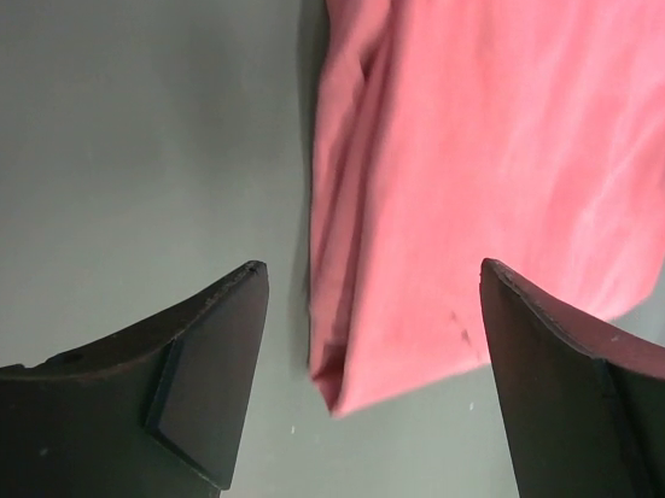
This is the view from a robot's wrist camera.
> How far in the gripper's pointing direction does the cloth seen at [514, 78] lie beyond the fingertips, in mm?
Around 99 millimeters
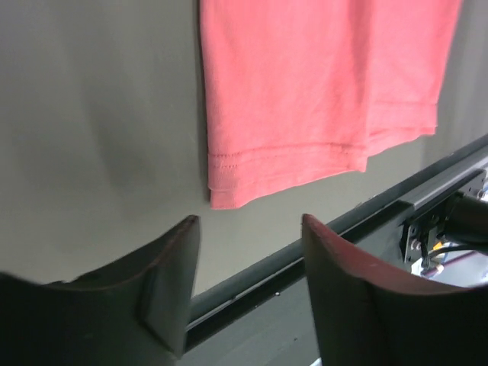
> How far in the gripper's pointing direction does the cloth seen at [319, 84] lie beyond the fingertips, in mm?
Around 97 millimeters
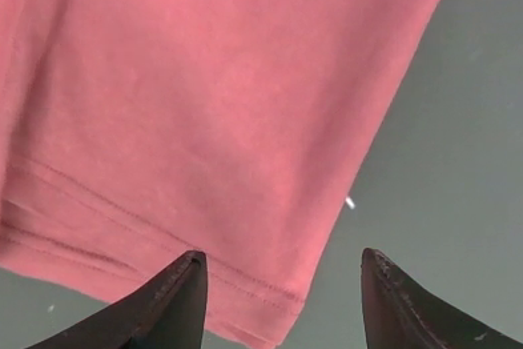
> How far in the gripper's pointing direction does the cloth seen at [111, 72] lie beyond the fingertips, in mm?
Around 82 millimeters
